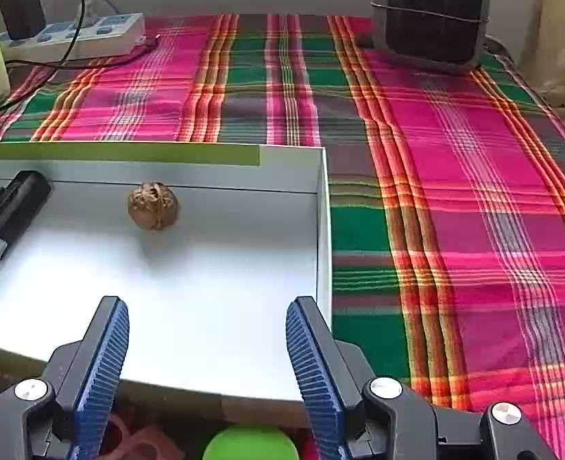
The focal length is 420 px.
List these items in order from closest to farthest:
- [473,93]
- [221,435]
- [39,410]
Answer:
1. [39,410]
2. [221,435]
3. [473,93]

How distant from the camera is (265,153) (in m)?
0.242

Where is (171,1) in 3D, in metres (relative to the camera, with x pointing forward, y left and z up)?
(0.546, 0.155, 0.339)

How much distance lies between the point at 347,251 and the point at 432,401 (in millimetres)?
96

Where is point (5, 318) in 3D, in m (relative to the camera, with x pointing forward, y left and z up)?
(0.190, 0.147, -0.051)

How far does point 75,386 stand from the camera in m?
0.076

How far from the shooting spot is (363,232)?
246 millimetres

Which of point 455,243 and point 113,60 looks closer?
point 455,243

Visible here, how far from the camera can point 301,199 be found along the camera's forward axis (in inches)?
10.16

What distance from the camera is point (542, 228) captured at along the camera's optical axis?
0.252m

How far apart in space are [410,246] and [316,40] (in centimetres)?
29.8

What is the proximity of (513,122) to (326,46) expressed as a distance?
212 millimetres

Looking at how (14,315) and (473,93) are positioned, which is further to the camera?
(473,93)

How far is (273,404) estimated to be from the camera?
0.142 metres

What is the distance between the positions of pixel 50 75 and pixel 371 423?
437 millimetres

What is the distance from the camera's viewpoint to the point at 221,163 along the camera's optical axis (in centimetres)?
24.8

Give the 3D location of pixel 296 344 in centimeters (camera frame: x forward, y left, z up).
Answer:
(11.0, -0.4, -3.0)

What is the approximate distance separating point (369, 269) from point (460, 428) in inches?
5.94

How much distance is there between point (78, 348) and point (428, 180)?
24.8 centimetres

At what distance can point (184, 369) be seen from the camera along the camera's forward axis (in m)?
0.183

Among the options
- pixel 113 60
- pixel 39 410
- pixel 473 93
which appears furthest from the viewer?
pixel 113 60

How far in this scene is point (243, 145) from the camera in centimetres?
24.0

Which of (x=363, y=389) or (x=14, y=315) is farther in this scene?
(x=14, y=315)
